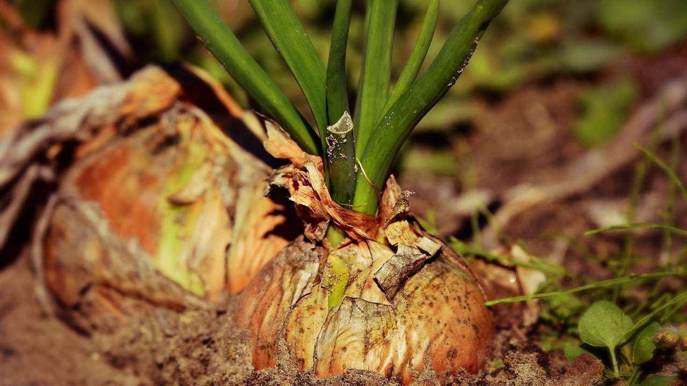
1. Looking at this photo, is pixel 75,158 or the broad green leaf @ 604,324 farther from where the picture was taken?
pixel 75,158
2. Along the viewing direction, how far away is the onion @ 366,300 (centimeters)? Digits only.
26.9
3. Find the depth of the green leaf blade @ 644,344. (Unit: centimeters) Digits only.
26.6
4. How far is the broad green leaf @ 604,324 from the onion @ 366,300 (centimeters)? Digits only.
7.7
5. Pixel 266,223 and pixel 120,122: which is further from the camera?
pixel 120,122
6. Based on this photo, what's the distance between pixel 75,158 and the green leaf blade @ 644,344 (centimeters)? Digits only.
24.1
